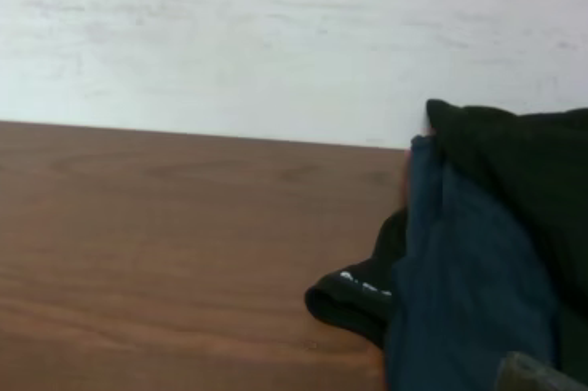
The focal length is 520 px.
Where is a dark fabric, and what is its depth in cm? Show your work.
Position in the image: (473, 291)
Endpoints: (395, 316), (555, 325)
Size in the image = sqrt((555 - 395)**2 + (325 - 316)**2) = 160 px
Real size ~ 9.2 cm
Distance = focal length * real size / size in the image = 520 * 9.2 / 160 = 29.9 cm
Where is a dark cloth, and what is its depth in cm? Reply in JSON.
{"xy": [350, 305], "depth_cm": 34.7}
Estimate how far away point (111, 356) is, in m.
0.319
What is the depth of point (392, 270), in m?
0.348
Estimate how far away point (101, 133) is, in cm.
61.5
